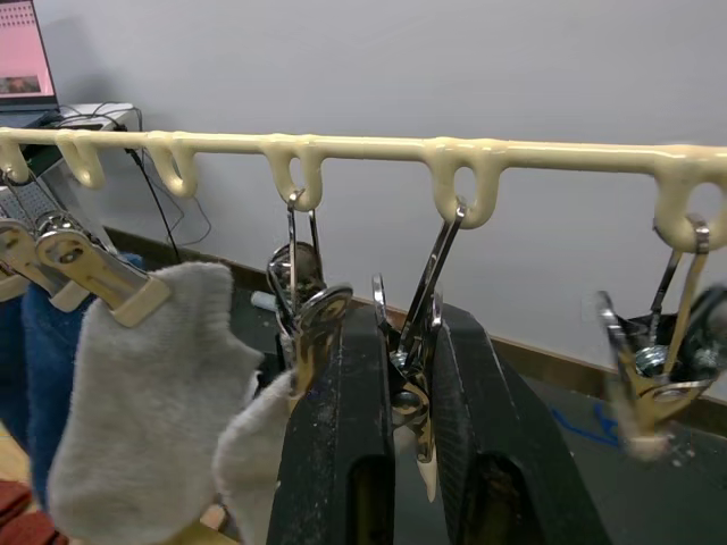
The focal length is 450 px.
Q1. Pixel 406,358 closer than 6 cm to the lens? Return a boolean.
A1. false

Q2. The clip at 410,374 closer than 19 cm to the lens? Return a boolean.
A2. true

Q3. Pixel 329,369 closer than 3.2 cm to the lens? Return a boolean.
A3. false

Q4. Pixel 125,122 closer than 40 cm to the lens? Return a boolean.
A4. false

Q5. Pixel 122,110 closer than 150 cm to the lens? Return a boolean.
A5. true

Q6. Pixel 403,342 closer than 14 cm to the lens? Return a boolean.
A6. true

